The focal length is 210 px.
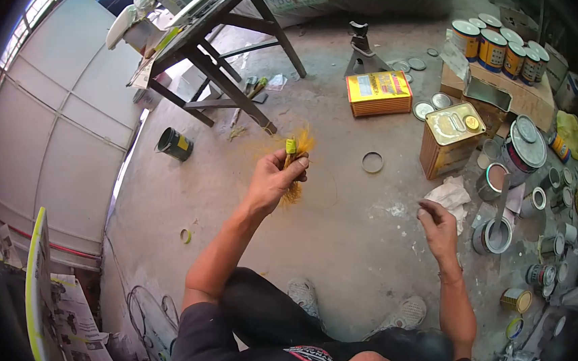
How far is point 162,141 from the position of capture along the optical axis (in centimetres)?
117.7

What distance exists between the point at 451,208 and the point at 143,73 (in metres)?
1.160

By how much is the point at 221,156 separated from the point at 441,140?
103.7 centimetres

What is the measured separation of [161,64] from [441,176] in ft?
3.379

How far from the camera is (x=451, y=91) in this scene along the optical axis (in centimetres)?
57.1

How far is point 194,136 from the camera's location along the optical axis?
1.343m

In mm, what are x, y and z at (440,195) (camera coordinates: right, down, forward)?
(459, 45, 504)

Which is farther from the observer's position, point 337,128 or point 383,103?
point 337,128

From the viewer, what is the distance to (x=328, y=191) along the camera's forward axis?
2.459 feet

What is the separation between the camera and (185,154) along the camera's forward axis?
1.248 metres

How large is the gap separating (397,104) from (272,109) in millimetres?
622

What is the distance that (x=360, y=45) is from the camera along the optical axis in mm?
679

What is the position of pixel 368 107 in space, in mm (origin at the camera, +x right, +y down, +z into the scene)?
(296, -276, 704)

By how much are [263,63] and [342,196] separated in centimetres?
109.2

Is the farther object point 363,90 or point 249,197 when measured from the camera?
point 363,90

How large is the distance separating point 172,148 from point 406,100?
1.328 metres

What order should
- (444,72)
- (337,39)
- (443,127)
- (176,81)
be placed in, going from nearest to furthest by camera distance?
(443,127)
(444,72)
(337,39)
(176,81)

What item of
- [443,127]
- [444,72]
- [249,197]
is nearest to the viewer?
[249,197]

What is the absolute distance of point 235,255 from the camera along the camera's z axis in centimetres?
33.5

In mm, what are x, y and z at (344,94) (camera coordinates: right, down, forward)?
(253, -395, 873)

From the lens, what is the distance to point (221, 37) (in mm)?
1902

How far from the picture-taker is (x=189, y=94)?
4.232ft

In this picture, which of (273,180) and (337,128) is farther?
(337,128)
